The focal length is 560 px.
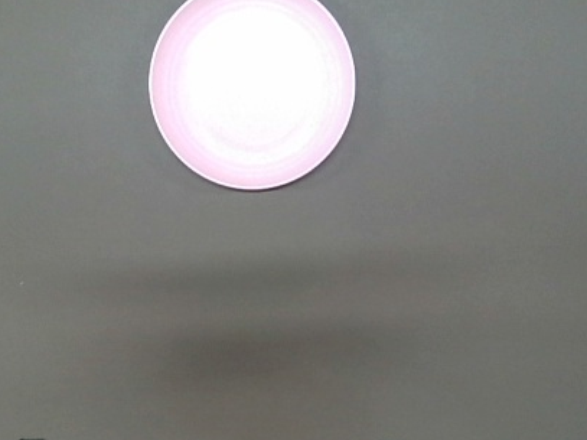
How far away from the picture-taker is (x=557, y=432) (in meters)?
0.623

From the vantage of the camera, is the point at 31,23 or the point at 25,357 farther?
the point at 25,357

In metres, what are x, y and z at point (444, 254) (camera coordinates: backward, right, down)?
(-0.592, 0.156, 0.036)

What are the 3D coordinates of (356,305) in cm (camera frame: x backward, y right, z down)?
(-59.6, 6.6, 9.0)

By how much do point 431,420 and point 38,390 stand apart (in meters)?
0.438

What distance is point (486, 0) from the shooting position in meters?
0.561

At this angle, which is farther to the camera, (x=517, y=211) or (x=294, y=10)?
(x=517, y=211)

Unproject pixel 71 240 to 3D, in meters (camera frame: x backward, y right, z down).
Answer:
(-0.575, -0.235, 0.021)

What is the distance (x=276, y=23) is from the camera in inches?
21.60

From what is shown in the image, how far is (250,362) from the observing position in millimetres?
600

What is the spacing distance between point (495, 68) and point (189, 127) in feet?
1.005

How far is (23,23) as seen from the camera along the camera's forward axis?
0.545m

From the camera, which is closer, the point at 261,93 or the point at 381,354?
the point at 261,93

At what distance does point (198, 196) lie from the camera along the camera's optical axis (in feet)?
1.884

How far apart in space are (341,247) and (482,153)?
0.169 meters

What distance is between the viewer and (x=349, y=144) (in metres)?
0.573

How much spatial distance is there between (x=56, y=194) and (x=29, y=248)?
0.222 feet

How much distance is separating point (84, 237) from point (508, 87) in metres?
0.456

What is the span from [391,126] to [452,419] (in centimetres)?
32.4

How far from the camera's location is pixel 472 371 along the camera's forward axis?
61.0 cm

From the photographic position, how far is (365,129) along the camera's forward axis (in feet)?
1.876
